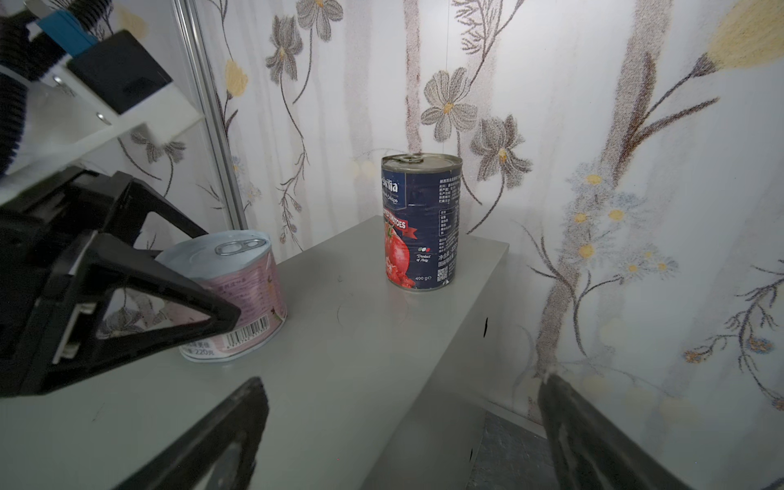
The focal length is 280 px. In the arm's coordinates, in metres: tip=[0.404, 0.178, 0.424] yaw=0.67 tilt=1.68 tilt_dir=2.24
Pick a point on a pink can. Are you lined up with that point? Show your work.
Pink can: at (254, 292)
Going straight down, the gripper lands: below the image
Gap right in the image: about -0.102 m
Gap up in the image: about 0.097 m
Image right, in the arm's axes = (cos(yaw), sin(yaw)) = (cos(0.67), sin(0.67)) = (0.784, 0.621)
Image up, in the arm's axes = (-sin(yaw), cos(yaw)) = (-0.621, 0.784)
Move = gap right * image right + gap up * image up = -0.102 * (0.784, 0.621) + 0.097 * (-0.621, 0.784) = (-0.140, 0.013) m
Target = tip + move = (0.404, 0.178) + (-0.140, 0.013) = (0.264, 0.191) m
Length of the move = sqrt((-0.140)^2 + 0.013^2) = 0.141 m
Lined up (within 0.02 m)? 0.141 >= 0.02, so no
